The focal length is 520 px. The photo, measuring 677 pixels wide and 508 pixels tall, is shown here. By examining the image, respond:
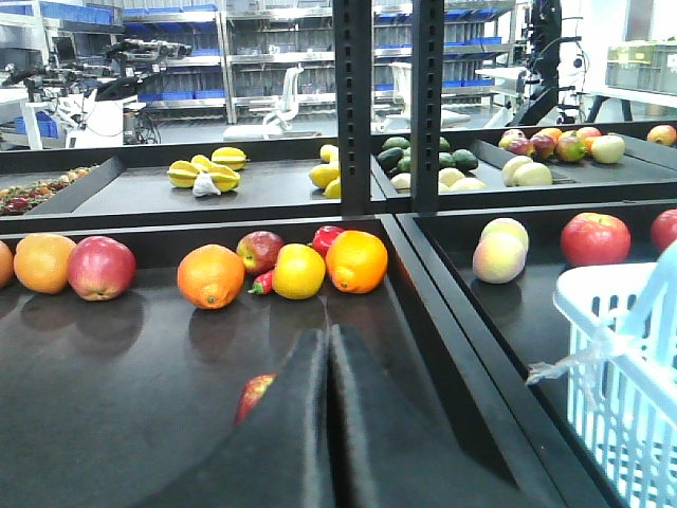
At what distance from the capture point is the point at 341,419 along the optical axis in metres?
0.08

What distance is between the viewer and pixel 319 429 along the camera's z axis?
7.5 centimetres

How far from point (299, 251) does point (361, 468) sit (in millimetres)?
683

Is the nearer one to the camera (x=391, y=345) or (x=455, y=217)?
(x=391, y=345)

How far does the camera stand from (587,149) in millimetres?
1534

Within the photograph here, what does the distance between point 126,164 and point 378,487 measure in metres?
1.72

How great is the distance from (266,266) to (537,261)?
1.460 feet

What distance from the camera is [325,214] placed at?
3.278 feet

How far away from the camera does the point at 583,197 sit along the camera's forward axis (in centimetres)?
101.4

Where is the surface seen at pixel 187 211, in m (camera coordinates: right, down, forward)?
(-0.263, -0.037, 0.989)

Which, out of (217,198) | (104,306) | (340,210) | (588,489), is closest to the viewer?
(588,489)

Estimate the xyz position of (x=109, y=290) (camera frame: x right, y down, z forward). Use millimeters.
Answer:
(-319, 87, 772)

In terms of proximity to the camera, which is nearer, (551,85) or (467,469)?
(467,469)

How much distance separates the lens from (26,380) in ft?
1.98

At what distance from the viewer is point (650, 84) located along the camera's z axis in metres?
2.46

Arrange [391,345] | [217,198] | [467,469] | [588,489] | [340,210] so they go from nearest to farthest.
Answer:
[467,469], [588,489], [391,345], [340,210], [217,198]

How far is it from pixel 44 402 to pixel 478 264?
1.914 feet

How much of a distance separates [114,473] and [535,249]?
2.404 ft

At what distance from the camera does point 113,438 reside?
19.92 inches

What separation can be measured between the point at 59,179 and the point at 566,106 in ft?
6.72

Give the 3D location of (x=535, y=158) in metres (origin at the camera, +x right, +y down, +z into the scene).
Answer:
(0.601, -0.210, 1.520)

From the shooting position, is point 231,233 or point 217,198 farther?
point 217,198

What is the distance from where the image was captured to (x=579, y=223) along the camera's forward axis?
807 mm
